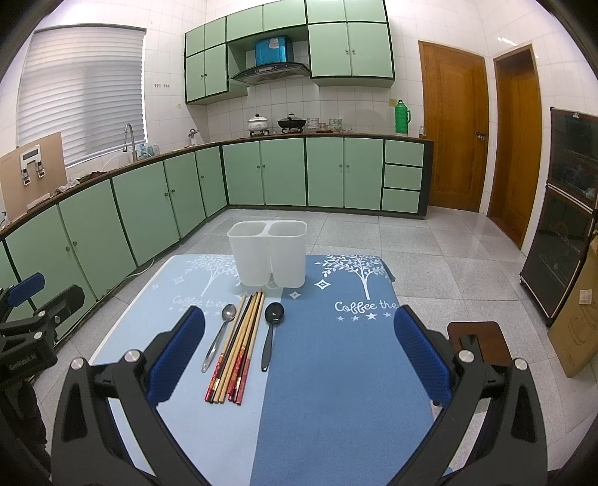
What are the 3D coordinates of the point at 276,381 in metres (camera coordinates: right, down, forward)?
(-0.033, 0.193, 0.283)

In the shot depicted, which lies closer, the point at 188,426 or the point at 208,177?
the point at 188,426

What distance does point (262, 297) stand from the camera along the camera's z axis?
17.30 inches

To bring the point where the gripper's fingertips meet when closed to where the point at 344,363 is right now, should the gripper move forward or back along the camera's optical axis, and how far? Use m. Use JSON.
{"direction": "forward", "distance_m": 0.173}

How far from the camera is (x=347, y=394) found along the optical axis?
0.839 ft

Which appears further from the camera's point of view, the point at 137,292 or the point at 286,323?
the point at 137,292

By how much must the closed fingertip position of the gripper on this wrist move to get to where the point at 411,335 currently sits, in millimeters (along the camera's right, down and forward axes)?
(48, 4, -42)

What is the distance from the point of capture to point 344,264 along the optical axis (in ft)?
1.754

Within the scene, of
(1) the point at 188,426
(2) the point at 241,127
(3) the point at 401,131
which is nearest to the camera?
(1) the point at 188,426

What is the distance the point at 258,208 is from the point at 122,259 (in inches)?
60.71

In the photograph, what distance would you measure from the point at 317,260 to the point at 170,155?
5.443ft

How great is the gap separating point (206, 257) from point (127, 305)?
104.2 cm

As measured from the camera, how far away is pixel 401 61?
5.632ft

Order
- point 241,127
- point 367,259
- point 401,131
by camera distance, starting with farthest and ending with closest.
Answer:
point 241,127 → point 401,131 → point 367,259

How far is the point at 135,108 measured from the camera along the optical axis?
151.2 centimetres

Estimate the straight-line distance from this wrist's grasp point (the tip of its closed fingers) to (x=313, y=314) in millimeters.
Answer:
287

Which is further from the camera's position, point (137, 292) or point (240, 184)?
point (240, 184)

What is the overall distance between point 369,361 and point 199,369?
261 mm

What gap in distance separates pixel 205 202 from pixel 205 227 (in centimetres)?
24.3

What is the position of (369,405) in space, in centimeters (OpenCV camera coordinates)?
(9.1, 21.1, 23.7)

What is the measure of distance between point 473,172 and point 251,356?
2955 millimetres

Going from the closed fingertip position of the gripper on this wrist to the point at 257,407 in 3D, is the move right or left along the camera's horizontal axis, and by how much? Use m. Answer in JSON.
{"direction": "left", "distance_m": 0.057}

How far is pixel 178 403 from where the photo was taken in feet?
0.769

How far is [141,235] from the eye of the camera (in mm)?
1388

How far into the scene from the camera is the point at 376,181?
1982 mm

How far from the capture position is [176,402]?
0.236 metres

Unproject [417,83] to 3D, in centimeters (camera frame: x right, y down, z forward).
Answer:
(128.9, -176.6, 179.4)
